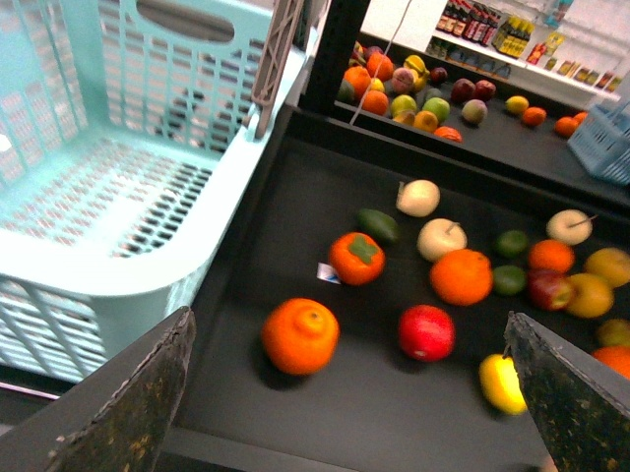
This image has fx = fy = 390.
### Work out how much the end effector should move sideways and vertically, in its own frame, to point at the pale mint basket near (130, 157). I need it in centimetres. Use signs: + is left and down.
[22.6, 7.8]

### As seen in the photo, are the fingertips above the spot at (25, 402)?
yes

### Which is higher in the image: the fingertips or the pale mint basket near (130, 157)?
the pale mint basket near (130, 157)

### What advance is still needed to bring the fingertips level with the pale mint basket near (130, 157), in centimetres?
37.3

